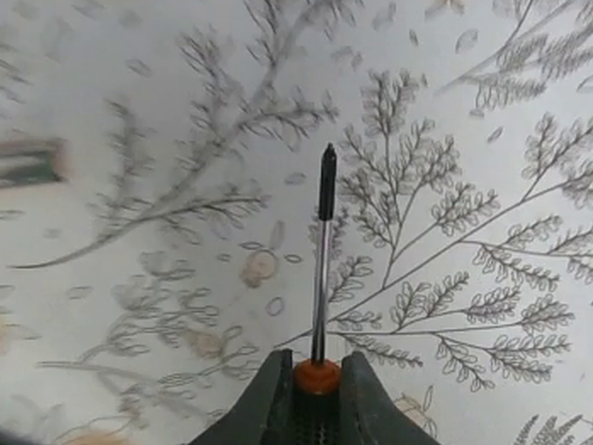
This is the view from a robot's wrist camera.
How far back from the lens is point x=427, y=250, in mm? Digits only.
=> 198
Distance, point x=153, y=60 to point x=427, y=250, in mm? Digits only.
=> 96
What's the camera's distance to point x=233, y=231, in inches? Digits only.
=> 7.9
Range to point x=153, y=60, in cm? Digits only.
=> 19.4
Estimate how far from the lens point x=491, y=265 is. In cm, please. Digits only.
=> 19.7
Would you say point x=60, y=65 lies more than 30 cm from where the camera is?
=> No.
